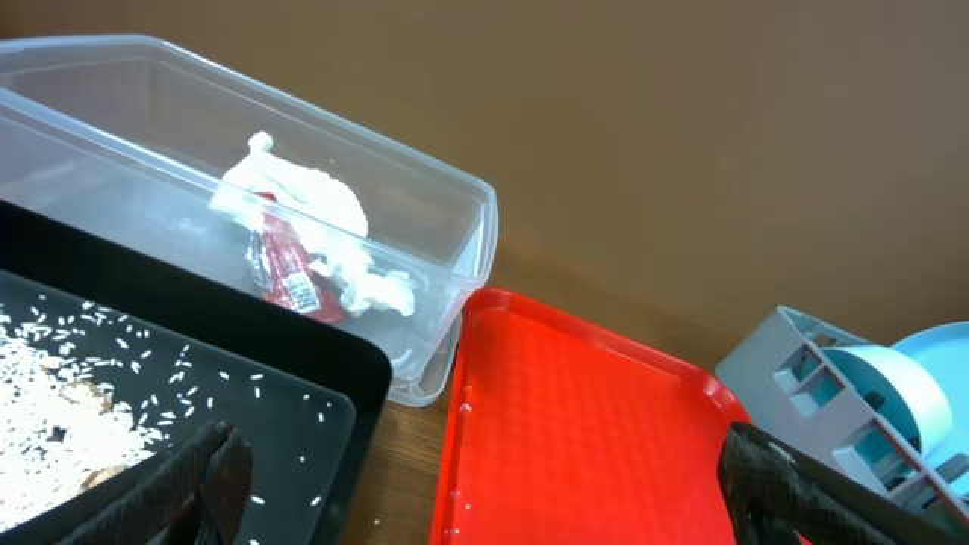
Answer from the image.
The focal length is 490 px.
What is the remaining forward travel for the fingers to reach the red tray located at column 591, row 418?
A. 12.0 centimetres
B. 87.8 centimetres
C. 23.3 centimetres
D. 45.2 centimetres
C
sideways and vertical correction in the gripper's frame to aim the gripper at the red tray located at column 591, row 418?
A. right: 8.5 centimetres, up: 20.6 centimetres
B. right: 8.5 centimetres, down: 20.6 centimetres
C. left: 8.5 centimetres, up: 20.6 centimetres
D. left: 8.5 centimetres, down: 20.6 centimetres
B
